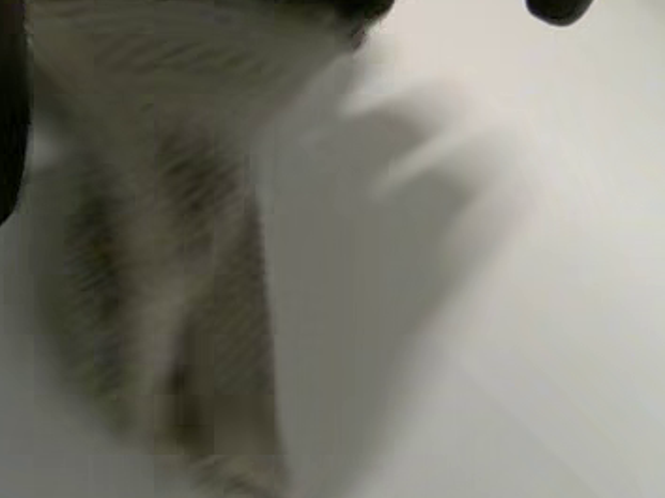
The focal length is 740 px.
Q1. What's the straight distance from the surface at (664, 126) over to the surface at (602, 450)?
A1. 220 millimetres

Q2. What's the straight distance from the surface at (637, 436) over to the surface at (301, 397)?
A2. 133 millimetres

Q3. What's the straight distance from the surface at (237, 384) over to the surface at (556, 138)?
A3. 224 millimetres

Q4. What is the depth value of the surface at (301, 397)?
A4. 244 millimetres

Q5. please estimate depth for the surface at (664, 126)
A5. 425 millimetres

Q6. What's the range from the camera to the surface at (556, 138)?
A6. 379 millimetres

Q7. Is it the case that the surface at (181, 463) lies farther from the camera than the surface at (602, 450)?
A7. No

